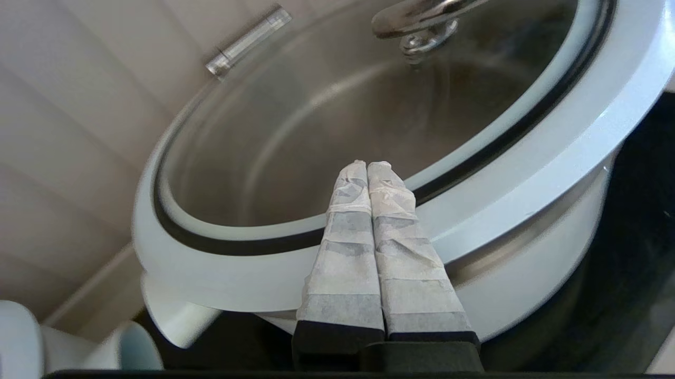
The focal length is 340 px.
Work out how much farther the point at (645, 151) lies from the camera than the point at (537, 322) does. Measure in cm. 3.4 centimeters.
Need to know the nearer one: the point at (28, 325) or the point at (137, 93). The point at (28, 325).
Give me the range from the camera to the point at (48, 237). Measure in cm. 37.6 centimeters.
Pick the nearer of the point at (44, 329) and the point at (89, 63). The point at (44, 329).
